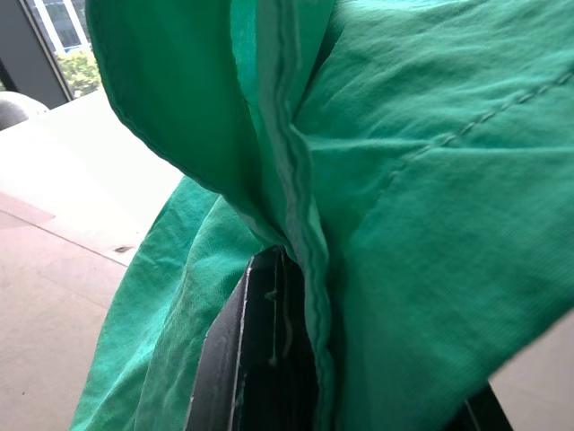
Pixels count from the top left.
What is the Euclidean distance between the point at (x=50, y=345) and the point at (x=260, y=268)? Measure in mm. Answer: The distance is about 223 millimetres.
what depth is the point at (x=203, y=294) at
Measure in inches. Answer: About 4.1 inches.
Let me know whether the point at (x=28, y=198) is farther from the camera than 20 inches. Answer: No.
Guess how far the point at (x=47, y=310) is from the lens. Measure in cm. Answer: The camera is 24.9 centimetres from the point at (x=47, y=310).
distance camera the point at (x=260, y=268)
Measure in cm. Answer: Maybe 7.3 centimetres.
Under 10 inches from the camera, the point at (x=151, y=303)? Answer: Yes.
